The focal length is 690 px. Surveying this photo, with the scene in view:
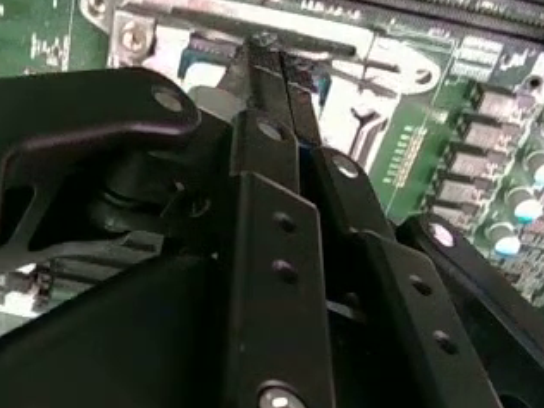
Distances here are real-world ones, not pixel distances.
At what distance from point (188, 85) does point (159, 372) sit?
0.421 feet

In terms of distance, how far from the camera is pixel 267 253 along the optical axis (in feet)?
0.277

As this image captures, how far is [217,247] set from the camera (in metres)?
0.091

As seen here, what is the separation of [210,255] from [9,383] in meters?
0.034

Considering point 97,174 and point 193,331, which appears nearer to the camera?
point 193,331

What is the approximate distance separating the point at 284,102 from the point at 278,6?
0.054 metres

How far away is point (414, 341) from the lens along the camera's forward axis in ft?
0.276

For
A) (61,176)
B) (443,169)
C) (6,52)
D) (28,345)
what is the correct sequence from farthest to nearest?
(443,169) → (6,52) → (61,176) → (28,345)

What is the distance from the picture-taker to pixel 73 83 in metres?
0.100

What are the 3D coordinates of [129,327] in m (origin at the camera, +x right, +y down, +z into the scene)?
(-0.015, 0.013, 0.075)

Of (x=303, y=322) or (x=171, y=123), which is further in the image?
(x=171, y=123)

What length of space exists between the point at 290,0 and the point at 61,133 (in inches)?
4.22

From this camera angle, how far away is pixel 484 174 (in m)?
0.216

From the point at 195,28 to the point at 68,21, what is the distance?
37 millimetres

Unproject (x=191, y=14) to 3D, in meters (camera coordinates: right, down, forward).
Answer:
(-0.022, -0.052, 0.182)

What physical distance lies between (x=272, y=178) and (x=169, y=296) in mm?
31

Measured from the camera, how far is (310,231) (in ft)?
0.309

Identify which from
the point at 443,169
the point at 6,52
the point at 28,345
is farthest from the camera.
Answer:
the point at 443,169

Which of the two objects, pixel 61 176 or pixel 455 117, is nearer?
pixel 61 176

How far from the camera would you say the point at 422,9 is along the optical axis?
180mm

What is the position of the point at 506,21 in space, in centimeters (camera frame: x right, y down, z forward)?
(6.2, -4.9, 18.4)

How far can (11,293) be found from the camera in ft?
0.744

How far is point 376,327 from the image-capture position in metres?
0.091
